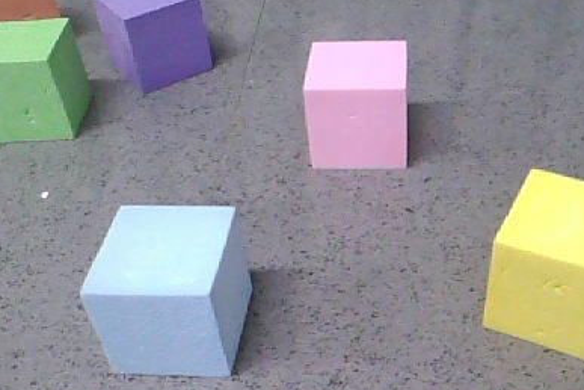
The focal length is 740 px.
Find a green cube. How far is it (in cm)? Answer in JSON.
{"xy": [23, 73], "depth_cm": 48.4}
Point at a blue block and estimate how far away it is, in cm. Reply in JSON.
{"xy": [166, 290], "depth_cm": 32.6}
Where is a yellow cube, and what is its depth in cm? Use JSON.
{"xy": [569, 242], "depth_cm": 33.3}
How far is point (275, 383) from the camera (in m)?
0.359
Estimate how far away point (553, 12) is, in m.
0.630
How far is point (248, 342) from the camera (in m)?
0.379
